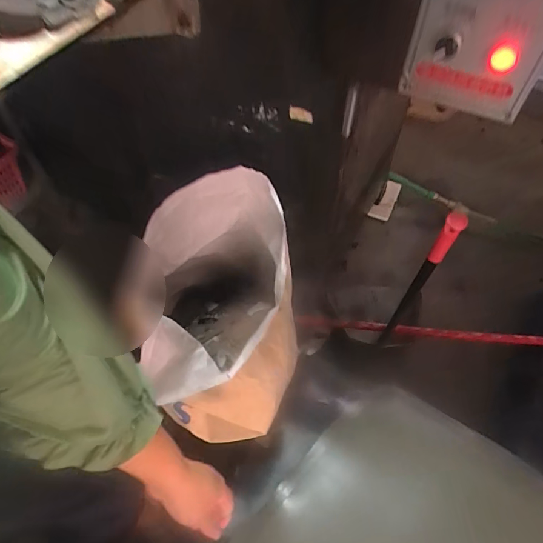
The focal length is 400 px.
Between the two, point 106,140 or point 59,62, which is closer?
point 59,62

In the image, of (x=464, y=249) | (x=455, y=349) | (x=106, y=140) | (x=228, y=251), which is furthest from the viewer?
(x=464, y=249)

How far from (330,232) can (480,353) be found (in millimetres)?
644

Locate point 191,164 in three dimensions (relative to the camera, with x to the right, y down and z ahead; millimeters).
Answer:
(-202, -271, 1016)

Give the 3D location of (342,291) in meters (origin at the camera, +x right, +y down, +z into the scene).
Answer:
(0.233, 0.067, 1.326)

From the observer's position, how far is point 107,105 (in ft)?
3.182

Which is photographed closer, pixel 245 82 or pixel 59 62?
pixel 245 82

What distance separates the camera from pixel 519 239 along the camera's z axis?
1.449 meters

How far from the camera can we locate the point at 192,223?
753mm

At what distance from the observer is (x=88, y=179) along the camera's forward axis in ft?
4.124

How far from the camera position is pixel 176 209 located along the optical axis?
0.689 m

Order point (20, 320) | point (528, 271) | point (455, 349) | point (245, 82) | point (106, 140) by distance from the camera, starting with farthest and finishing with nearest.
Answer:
point (528, 271)
point (455, 349)
point (106, 140)
point (245, 82)
point (20, 320)

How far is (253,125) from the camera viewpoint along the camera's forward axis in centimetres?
77.1

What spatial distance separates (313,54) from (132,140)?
23.90 inches

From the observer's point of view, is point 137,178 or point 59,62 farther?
point 137,178

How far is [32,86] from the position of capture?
105.0cm

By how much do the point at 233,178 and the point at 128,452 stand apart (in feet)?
1.608

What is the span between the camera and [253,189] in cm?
74.3

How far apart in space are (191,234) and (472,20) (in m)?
0.542

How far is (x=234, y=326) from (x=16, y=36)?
0.632m

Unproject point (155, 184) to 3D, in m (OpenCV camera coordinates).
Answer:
(-0.334, -0.251, 1.157)

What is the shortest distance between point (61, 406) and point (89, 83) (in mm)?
849

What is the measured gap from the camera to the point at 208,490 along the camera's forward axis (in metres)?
0.465
